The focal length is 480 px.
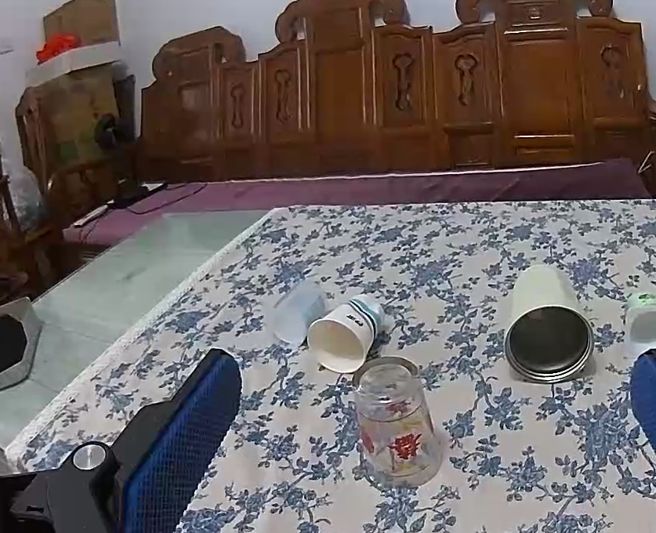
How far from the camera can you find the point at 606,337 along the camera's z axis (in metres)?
0.480

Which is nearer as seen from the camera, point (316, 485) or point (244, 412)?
point (316, 485)

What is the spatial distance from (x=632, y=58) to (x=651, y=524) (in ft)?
4.678

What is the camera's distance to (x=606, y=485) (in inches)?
12.46

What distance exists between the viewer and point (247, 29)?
1.787 meters

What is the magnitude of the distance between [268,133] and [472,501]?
1.681 m

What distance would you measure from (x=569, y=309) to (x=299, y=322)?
1.050ft

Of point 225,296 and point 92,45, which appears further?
point 92,45

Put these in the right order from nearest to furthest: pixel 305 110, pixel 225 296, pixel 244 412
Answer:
pixel 244 412 < pixel 225 296 < pixel 305 110

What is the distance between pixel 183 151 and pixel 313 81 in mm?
729

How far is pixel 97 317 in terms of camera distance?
31.28 inches

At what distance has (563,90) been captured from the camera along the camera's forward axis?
1.308 metres

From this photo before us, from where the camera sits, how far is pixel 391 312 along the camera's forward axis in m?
0.635

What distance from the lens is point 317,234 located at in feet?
3.039

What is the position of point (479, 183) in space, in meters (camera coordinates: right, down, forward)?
(0.437, -0.242, 1.342)

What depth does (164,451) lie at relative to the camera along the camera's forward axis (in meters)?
0.087

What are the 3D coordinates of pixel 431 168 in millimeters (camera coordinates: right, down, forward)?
(340, -327, 1556)

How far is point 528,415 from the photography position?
16.39 inches

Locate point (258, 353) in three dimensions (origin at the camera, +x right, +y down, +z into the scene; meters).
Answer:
(-0.092, 0.111, 0.612)

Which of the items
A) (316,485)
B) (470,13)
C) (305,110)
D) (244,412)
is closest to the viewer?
(316,485)

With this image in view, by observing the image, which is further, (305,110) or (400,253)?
(305,110)

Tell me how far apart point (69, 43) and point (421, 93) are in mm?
1636

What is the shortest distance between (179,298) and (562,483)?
64.5cm
